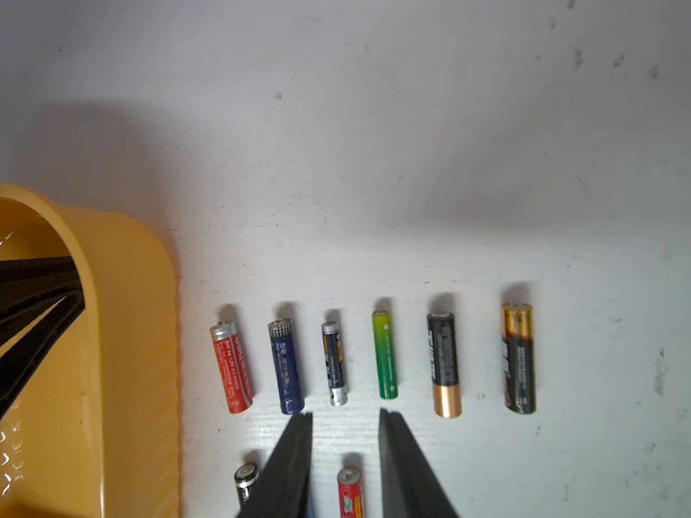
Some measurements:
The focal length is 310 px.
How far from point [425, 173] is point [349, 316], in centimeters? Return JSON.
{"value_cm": 8.2}
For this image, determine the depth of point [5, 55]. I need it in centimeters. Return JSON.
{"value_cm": 19.4}
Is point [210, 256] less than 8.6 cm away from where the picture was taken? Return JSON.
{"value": false}
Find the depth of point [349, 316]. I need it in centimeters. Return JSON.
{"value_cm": 17.4}
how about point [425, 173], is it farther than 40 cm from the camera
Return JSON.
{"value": false}
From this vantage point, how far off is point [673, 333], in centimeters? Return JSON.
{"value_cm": 15.2}
